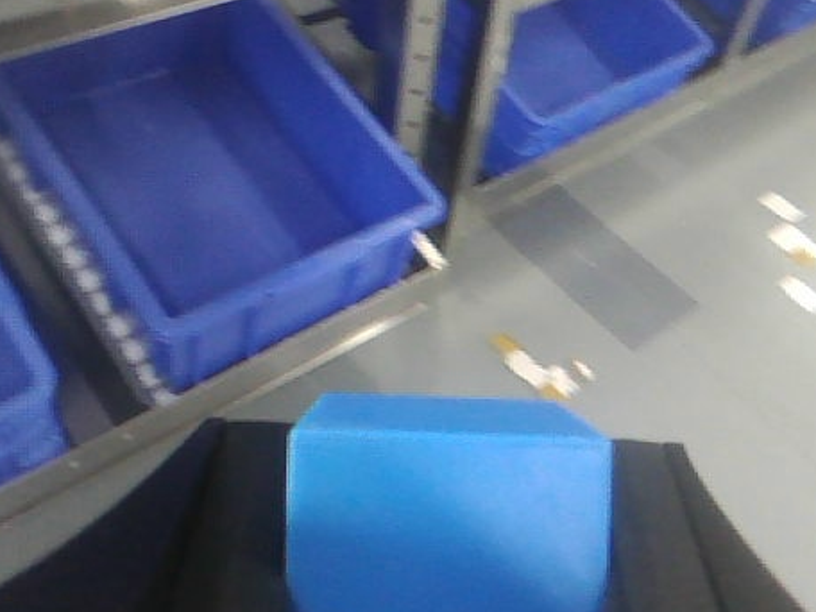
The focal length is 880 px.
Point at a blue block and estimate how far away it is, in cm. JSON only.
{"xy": [448, 521], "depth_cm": 9.9}
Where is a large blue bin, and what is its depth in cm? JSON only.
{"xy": [237, 192], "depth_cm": 114.5}
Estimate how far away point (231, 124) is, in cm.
119.9
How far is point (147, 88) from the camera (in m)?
1.208
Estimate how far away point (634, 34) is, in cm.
150.8
